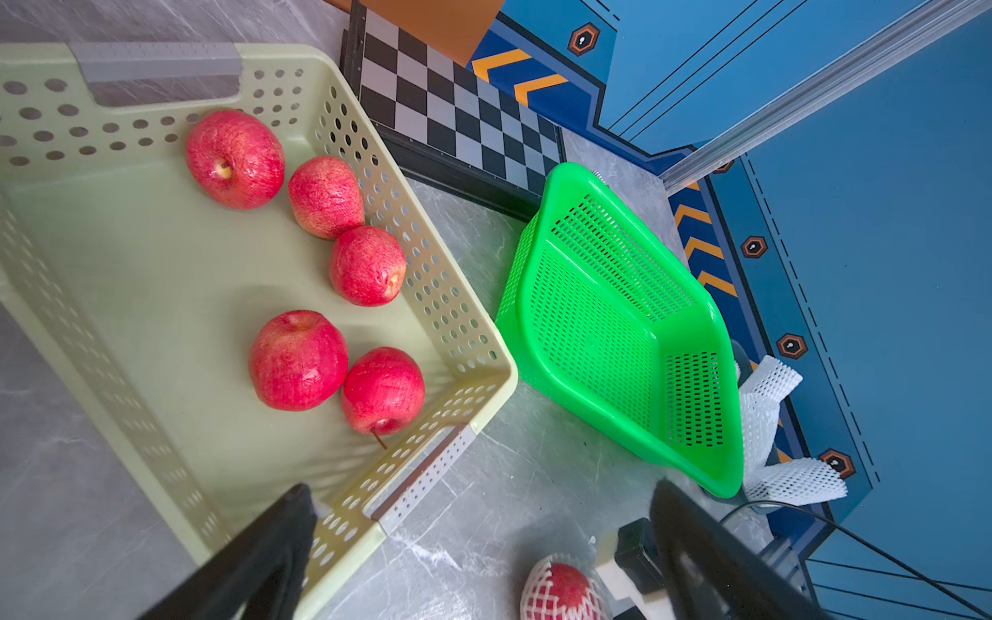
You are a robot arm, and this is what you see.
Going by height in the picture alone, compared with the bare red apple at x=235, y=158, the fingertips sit lower.
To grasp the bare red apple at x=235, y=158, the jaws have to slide left.
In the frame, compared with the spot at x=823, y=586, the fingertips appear higher.
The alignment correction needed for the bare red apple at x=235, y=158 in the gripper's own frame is 6.7 in to the left and 2.5 in up.
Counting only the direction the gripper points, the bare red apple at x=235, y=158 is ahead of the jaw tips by 7.6 in.
